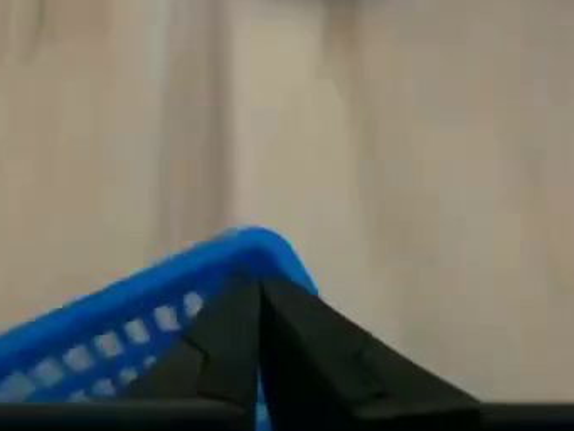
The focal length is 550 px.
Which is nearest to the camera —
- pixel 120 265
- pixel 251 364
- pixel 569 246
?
pixel 251 364

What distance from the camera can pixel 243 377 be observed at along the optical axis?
64 millimetres

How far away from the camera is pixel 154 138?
183 millimetres

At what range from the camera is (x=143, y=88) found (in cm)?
19.0

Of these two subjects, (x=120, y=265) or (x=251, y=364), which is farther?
(x=120, y=265)

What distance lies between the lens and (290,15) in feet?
0.692

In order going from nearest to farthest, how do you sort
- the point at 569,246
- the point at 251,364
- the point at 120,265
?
1. the point at 251,364
2. the point at 120,265
3. the point at 569,246

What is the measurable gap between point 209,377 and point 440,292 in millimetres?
127

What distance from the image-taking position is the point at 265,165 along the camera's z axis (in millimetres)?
185

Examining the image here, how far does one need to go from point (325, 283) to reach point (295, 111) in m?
0.062

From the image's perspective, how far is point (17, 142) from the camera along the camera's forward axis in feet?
0.574

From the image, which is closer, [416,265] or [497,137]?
[416,265]

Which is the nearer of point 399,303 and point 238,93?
point 399,303

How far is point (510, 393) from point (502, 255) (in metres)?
0.042

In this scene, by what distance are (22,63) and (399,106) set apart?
0.138m

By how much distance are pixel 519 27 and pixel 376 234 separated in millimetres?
107

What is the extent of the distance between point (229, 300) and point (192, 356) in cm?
2.0

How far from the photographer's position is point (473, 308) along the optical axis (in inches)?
6.96

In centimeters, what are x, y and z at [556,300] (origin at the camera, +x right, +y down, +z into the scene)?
(8.0, 2.6, 18.2)

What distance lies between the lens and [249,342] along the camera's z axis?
0.245 ft

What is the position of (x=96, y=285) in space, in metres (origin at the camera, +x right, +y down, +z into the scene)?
(-0.058, 0.022, 0.161)

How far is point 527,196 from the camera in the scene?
0.638 feet

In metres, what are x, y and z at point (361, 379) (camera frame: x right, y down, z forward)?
(0.008, 0.019, 0.066)
